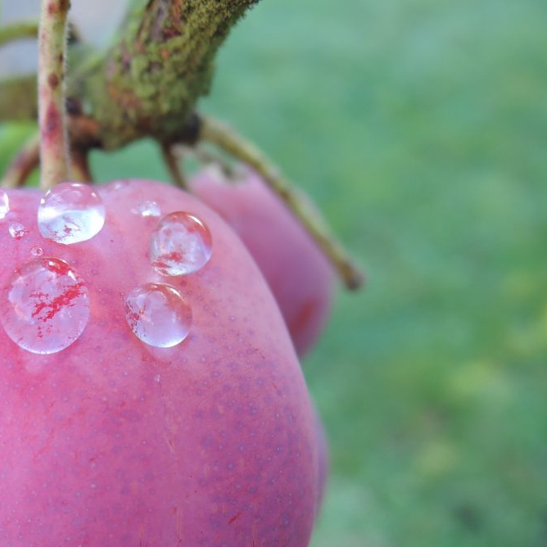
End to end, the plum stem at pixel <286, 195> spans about 2.8 cm.
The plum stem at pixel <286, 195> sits 16.9 cm from the camera.
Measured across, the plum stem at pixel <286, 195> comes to 0.2 cm.
